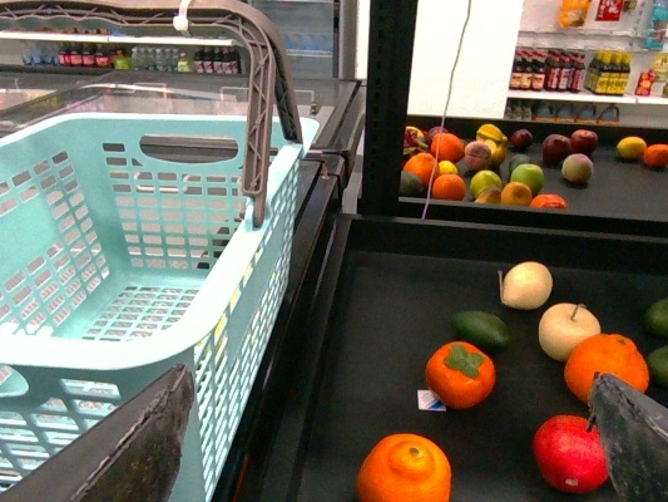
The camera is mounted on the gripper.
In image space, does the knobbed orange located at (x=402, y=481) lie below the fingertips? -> Yes
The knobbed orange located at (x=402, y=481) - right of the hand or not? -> Yes
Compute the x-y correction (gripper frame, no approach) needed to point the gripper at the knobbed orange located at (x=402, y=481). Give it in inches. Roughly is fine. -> 2 in to the right, then 13 in down
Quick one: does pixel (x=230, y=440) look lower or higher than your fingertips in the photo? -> Lower
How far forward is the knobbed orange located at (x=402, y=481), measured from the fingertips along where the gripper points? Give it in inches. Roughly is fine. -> 9 in
